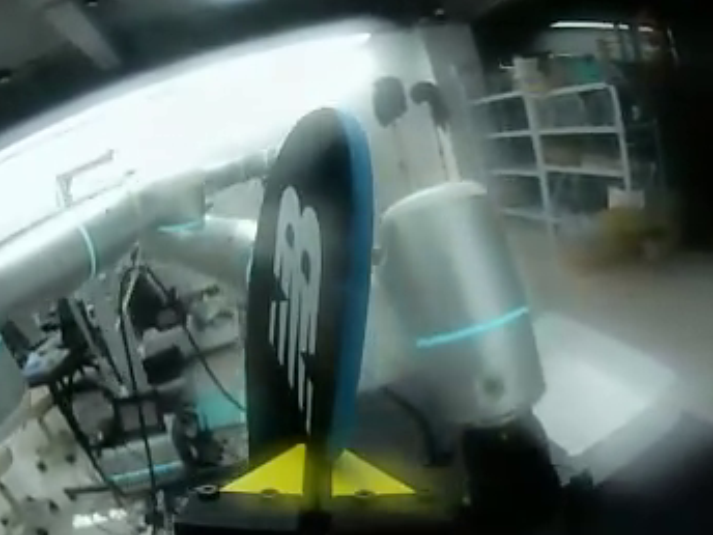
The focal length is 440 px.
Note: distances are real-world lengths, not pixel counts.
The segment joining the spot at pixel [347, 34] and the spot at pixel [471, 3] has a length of 158 centimeters.
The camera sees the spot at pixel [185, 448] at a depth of 184 centimeters.
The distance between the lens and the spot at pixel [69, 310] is 189 centimeters.
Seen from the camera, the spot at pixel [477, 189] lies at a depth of 33 centimeters.
